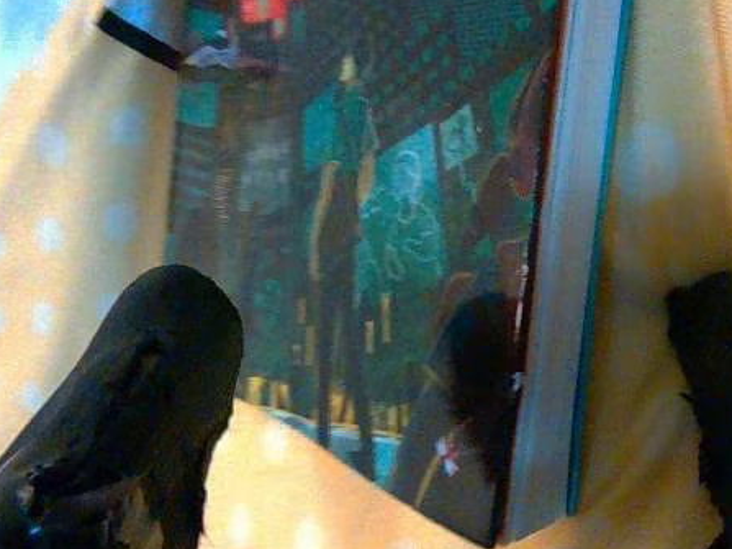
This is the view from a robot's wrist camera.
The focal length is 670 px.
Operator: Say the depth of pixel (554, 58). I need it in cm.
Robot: Depth: 9.3 cm.
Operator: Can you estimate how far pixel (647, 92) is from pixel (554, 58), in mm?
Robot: Somewhere around 17 mm.
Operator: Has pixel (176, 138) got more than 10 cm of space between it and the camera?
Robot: Yes
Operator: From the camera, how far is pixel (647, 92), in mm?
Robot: Estimated at 98 mm.
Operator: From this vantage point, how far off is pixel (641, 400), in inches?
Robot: About 4.0 in from the camera.
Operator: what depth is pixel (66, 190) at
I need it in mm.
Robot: The depth is 210 mm.
